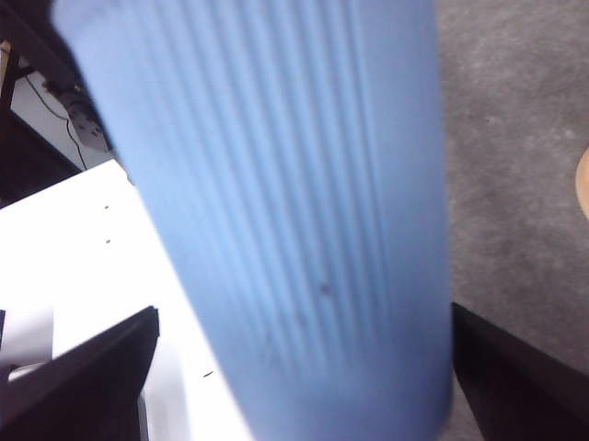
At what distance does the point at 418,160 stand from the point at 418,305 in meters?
0.03

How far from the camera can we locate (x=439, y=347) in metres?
0.10

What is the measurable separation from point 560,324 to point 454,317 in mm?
224

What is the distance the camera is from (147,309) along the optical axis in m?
0.12

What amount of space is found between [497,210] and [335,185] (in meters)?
0.31

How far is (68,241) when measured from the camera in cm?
46.6

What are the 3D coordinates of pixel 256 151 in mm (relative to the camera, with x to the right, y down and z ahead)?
(-8, -12, 73)

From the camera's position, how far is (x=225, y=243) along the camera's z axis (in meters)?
0.08

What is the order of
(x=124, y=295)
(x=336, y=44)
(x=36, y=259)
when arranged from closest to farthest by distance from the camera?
1. (x=336, y=44)
2. (x=124, y=295)
3. (x=36, y=259)

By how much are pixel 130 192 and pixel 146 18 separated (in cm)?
44.8

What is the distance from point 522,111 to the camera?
0.39m

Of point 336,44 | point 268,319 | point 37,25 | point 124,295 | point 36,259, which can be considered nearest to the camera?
point 336,44

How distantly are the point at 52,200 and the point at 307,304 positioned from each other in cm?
52.7

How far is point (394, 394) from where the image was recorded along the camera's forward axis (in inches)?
3.84

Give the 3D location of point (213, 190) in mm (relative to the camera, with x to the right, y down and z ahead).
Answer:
(-16, -5, 77)

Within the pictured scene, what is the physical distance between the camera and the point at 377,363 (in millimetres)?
93

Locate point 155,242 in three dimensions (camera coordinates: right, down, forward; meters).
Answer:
(-0.151, 0.024, 0.429)

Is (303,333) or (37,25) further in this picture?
(37,25)

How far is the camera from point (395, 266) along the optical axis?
0.09m

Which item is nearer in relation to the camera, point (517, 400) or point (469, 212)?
point (517, 400)

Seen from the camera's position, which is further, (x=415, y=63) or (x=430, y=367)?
(x=430, y=367)

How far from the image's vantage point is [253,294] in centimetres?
8.6
